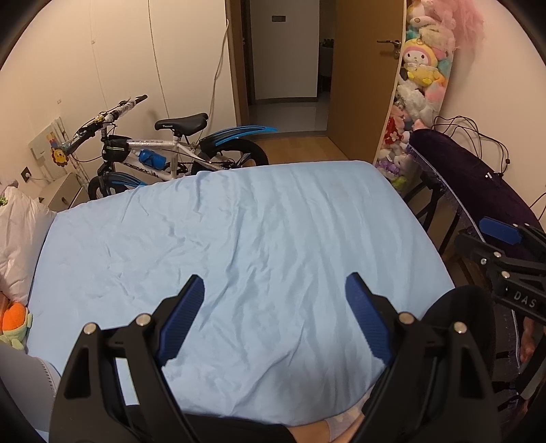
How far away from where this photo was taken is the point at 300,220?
1.691ft

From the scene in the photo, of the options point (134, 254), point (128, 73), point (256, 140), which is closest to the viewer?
point (134, 254)

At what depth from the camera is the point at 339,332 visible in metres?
0.337

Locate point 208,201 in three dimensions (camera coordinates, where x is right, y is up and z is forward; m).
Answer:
(-0.186, 0.057, 0.568)

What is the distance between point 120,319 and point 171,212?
329 millimetres

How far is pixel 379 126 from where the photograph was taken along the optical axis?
1.036 meters

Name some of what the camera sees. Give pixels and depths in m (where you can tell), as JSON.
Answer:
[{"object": "bicycle", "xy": [171, 150], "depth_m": 0.871}, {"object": "light blue sheet", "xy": [256, 222], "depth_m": 0.517}, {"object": "open doorway", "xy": [287, 68], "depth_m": 2.234}, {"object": "small cabinet", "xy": [65, 191]}]

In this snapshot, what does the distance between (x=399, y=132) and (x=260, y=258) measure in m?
0.866

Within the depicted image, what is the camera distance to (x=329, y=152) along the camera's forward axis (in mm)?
1671

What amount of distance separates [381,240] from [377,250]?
35 millimetres

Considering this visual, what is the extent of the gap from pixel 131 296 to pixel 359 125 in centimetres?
153.8

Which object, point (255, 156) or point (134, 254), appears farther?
point (255, 156)

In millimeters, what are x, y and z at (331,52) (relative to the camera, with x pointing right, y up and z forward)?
(808, 2411, 2169)

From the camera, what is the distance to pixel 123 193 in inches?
24.65

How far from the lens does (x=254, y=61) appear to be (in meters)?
2.095

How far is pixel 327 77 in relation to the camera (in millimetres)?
2547

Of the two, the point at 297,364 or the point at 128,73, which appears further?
the point at 128,73

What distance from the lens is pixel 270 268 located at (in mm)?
433
